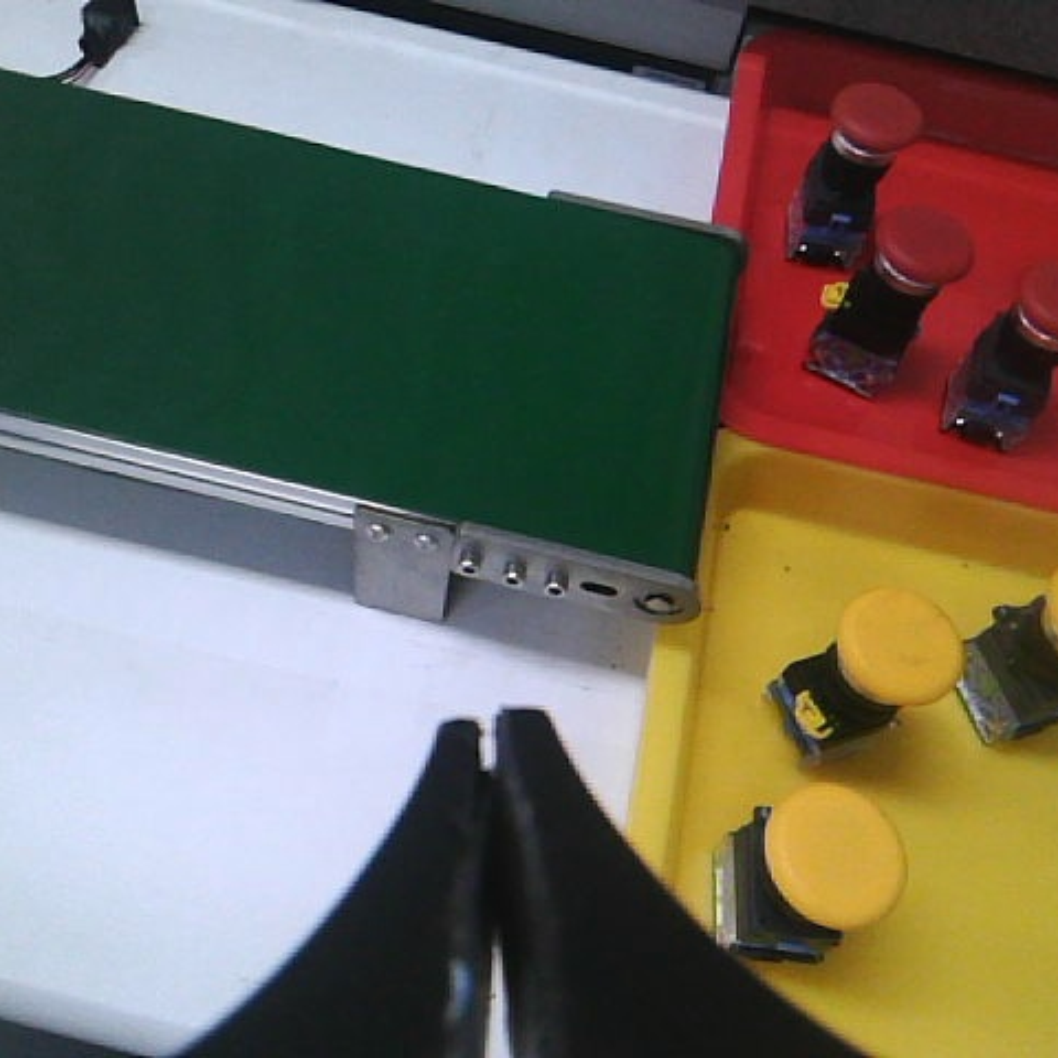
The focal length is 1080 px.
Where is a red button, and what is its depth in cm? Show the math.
Position in the image: (876, 115)
Edge pixels: (834, 119), (922, 119)
Apparent size = 922 - 834 = 88 px
Physical size ~ 3.6 cm
Depth = focal length * physical size / apparent size = 1080 * 3.6 / 88 = 44.2 cm
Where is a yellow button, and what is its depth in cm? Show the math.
Position in the image: (836, 860)
Edge pixels: (784, 898), (883, 816)
Apparent size = sqrt((883 - 784)**2 + (898 - 816)**2) = 129 px
Physical size ~ 3.6 cm
Depth = focal length * physical size / apparent size = 1080 * 3.6 / 129 = 30.1 cm
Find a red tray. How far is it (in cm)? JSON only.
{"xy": [1052, 170], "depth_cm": 55.6}
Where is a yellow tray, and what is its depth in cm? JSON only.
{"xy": [1043, 926], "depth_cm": 36.1}
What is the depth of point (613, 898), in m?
0.079
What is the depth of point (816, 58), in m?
0.537
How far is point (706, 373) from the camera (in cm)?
38.1
